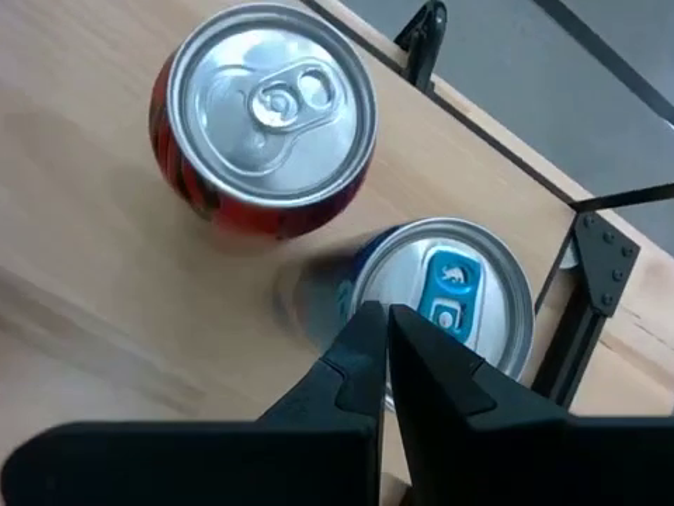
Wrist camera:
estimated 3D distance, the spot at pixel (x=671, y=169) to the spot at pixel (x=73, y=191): 177.7 cm
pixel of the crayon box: Not in view
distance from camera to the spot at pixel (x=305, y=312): 24.1 cm
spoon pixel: Not in this picture
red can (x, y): (x=267, y=114)
